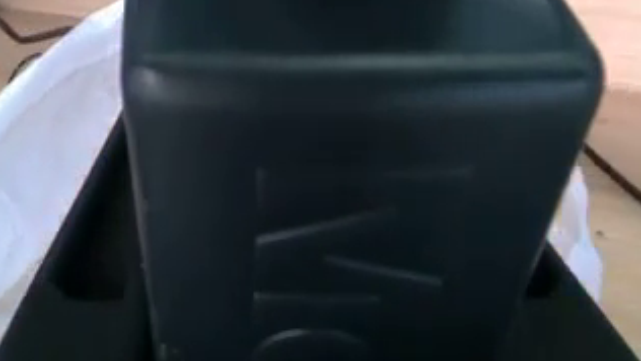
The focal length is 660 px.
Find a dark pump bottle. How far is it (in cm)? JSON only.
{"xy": [362, 76], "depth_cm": 4.9}
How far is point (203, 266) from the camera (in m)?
0.06
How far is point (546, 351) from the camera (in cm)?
7.4
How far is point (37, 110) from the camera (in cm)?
28.3
